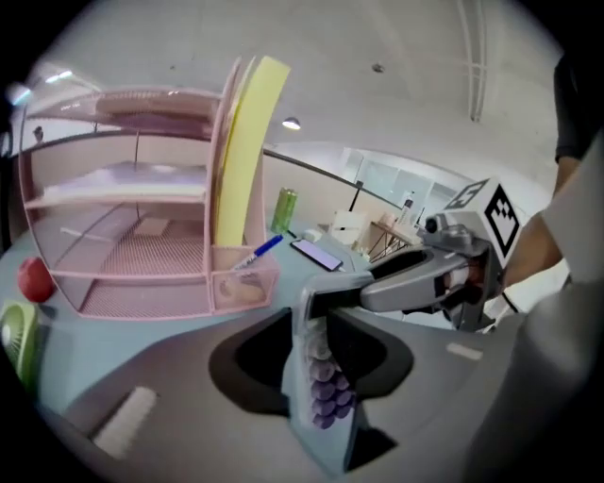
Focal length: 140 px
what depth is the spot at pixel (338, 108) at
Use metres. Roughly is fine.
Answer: 3.3 m
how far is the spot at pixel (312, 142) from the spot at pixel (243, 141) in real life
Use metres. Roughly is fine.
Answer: 5.8 m
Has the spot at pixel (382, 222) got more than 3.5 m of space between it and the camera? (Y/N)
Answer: N
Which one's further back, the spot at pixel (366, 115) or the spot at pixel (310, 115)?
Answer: The spot at pixel (310, 115)
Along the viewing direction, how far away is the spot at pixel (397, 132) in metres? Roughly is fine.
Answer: 2.5 m
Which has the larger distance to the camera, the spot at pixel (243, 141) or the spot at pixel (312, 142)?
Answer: The spot at pixel (312, 142)
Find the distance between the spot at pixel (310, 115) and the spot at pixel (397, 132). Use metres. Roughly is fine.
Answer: 3.2 m
